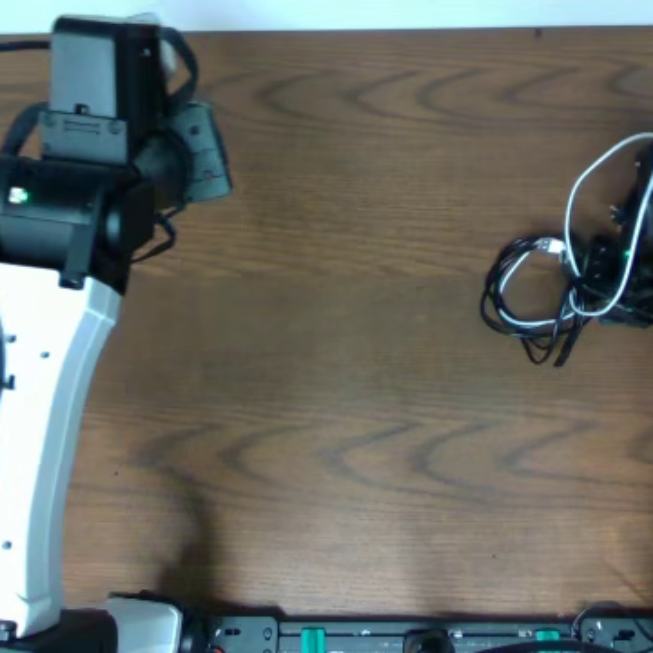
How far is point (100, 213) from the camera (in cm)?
41.9
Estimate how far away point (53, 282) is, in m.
0.414
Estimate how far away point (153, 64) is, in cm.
48.1
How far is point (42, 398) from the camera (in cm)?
40.7
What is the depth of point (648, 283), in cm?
80.0
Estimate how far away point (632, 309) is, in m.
0.845
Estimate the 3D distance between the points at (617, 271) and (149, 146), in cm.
49.7
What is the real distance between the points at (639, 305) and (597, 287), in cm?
4.8
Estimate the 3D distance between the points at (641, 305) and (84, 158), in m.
0.586
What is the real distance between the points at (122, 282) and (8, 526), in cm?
14.1
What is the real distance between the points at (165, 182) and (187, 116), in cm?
7.4
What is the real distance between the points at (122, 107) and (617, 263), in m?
0.538
